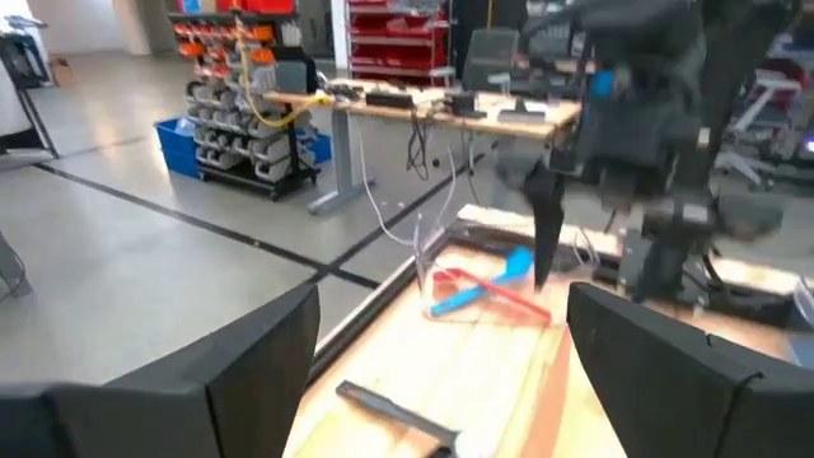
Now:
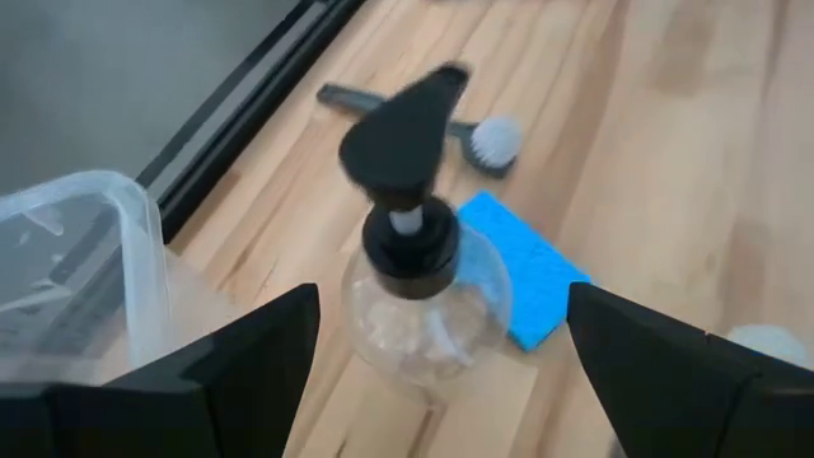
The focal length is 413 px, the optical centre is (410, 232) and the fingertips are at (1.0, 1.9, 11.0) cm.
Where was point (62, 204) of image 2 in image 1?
out of view
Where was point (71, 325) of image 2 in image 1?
out of view
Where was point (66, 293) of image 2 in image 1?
out of view
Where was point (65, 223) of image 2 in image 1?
out of view
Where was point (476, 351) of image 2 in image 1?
out of view
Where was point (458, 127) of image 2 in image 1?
[446, 432]
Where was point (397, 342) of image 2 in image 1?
out of view
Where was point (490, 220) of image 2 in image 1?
out of view
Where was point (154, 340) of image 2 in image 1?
out of view
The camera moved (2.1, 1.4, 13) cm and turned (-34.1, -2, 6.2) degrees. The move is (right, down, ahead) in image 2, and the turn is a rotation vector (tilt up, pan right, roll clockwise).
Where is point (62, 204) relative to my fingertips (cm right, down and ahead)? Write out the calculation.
In image 1: out of view, so can't triangulate
Depth ≈ 16.8 cm
Right of the camera ≈ -14.3 cm
Down from the camera ≈ -1.2 cm
Offset = (right, down, depth) − fingertips = (-14.3, -1.2, 16.8) − (1.0, 1.9, 11.0) = (-15.3, -3.1, 5.8) cm
Between the fingers? no
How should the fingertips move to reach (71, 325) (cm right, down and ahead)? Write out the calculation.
In image 1: out of view, so can't triangulate
Depth ≈ 22.3 cm
Right of the camera ≈ -18.5 cm
Down from the camera ≈ 5.1 cm
Offset = (right, down, depth) − fingertips = (-18.5, 5.1, 22.3) − (1.0, 1.9, 11.0) = (-19.5, 3.2, 11.3) cm
Between the fingers? no
